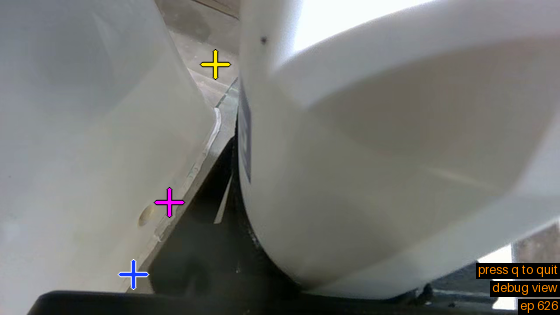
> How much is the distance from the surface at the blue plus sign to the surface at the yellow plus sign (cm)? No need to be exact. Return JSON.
{"value_cm": 27}
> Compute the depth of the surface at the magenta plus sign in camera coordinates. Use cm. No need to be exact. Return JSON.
{"value_cm": 25}
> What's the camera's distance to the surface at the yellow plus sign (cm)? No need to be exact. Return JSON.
{"value_cm": 38}
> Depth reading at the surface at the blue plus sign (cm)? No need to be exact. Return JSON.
{"value_cm": 23}
